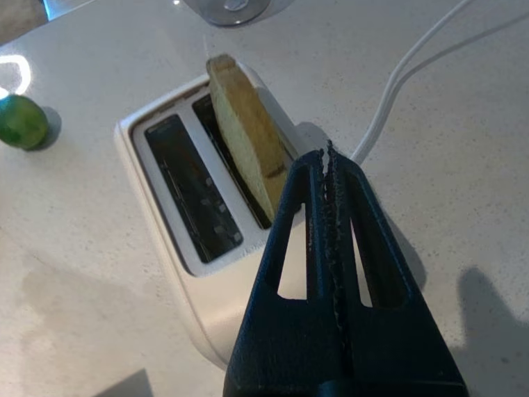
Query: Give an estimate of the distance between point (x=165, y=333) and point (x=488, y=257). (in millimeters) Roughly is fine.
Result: approx 310 millimeters
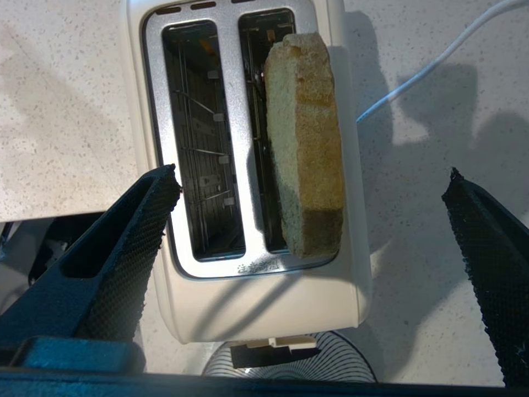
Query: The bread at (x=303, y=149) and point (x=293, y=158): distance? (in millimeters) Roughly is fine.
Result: Straight line: 7 millimeters.
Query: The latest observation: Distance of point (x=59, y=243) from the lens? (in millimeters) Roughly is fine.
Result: Roughly 1040 millimeters.
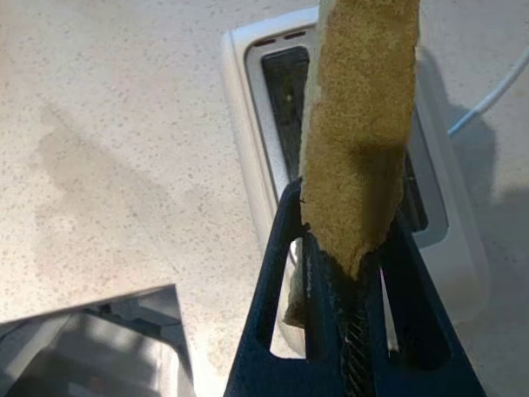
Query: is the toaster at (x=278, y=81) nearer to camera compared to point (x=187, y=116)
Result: Yes.
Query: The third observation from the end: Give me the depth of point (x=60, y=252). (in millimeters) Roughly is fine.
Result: It's 514 millimeters away.
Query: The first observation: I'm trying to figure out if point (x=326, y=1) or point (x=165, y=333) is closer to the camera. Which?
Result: Point (x=165, y=333) is nearer.
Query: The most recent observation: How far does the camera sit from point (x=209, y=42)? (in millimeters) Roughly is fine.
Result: Roughly 538 millimeters from the viewpoint.
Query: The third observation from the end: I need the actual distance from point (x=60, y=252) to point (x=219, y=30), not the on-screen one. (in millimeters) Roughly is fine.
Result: My estimate is 359 millimeters.
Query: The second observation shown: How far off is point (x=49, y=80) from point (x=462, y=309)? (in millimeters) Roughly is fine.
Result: 482 millimeters or so.
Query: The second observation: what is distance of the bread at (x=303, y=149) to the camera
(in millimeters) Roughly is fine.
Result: Maybe 126 millimeters.
